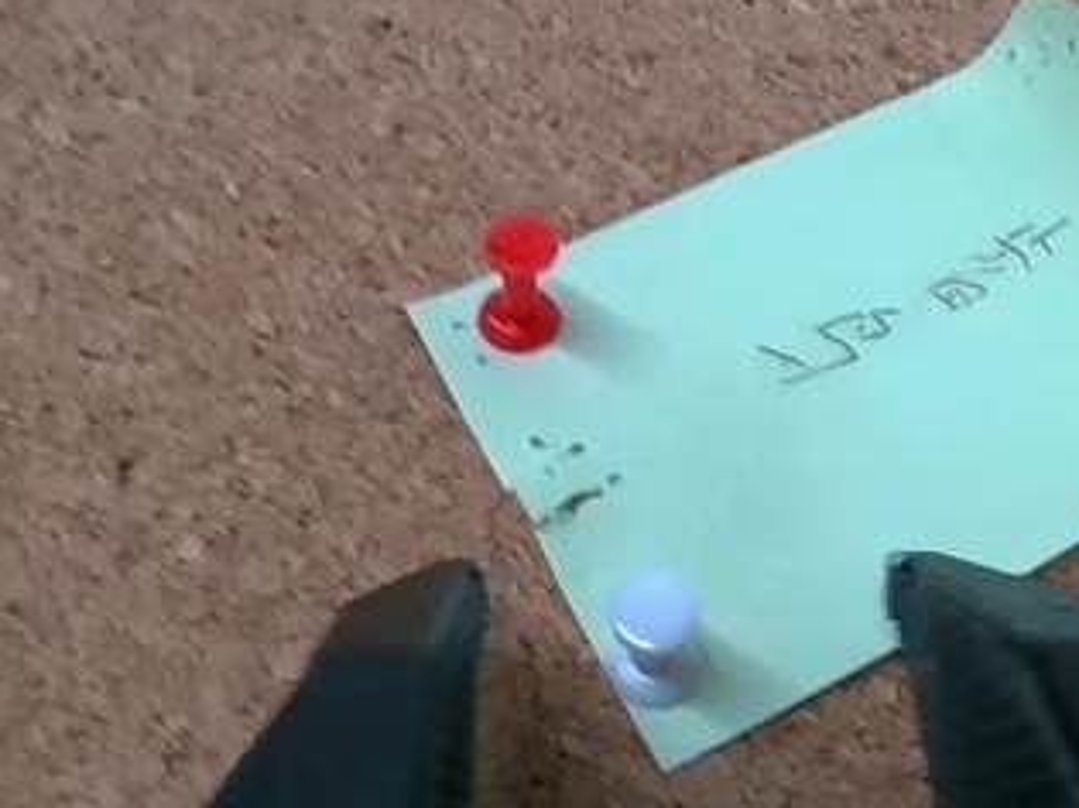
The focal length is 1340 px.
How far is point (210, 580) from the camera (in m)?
0.114
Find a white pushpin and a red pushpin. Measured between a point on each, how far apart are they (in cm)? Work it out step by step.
White pushpin: at (649, 624), depth ≈ 10.7 cm
Red pushpin: at (522, 282), depth ≈ 12.1 cm
Offset across the image ≈ 3.1 cm
Depth offset = 12.1 − 10.7 = 1.4 cm
Total distance = √(offset across the image² + depth offset²) = √(3.1² + 1.4²) = 3.4 cm
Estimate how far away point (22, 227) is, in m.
0.132
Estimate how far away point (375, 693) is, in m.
0.076
